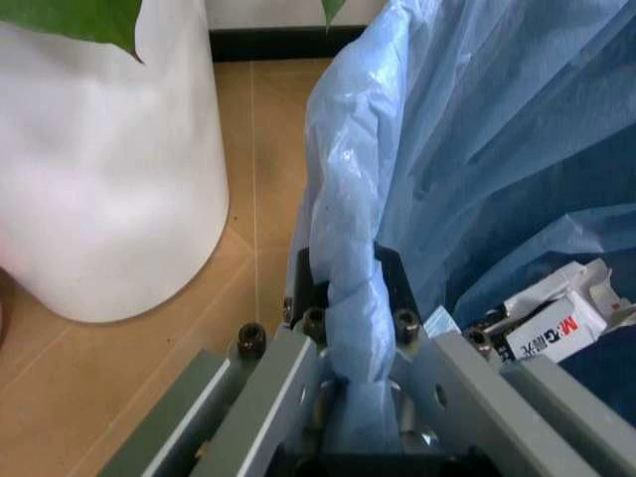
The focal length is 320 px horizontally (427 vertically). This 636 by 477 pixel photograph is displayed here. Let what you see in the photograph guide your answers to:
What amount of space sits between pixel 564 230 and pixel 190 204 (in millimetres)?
414

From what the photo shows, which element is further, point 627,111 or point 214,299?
point 214,299

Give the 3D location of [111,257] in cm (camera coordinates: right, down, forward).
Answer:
(-25.5, 1.7, 40.1)

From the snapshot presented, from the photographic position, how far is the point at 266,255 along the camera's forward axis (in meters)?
0.561

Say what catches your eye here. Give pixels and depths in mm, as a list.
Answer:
- soft blue bag (477, 149): 179 mm

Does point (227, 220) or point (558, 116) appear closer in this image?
point (558, 116)

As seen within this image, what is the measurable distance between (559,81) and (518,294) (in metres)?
0.094

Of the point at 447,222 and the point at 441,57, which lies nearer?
the point at 441,57

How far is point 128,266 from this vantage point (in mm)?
423

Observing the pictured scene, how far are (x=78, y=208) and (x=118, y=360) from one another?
0.204m

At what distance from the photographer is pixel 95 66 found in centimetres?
27.5

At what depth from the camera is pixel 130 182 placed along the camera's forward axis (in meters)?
0.357

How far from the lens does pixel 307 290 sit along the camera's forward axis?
107mm

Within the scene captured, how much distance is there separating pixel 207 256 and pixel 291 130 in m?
0.297

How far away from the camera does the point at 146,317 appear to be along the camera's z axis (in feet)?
1.636

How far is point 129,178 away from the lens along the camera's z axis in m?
0.353

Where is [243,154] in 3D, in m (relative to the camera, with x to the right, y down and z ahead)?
(-0.147, -0.133, 0.669)

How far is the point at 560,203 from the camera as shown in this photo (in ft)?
0.618
